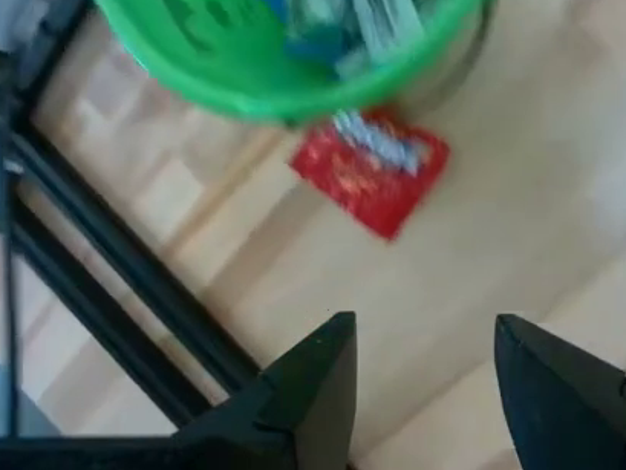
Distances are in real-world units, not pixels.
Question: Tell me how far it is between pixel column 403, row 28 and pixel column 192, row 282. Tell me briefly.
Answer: Around 9.1in.

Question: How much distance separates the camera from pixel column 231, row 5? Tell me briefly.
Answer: Roughly 10.4in from the viewpoint.

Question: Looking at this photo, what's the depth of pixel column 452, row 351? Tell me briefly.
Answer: About 12.1in.

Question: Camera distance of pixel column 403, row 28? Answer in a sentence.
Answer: I'd estimate 9.5in.

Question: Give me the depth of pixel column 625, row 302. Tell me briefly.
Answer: Looks like 10.4in.

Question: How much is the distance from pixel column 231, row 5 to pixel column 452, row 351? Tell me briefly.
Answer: About 9.3in.

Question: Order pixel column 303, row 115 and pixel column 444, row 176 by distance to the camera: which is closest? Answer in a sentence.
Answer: It's pixel column 303, row 115.

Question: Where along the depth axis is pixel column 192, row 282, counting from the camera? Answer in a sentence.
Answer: Pixel column 192, row 282 sits about 14.7in away.

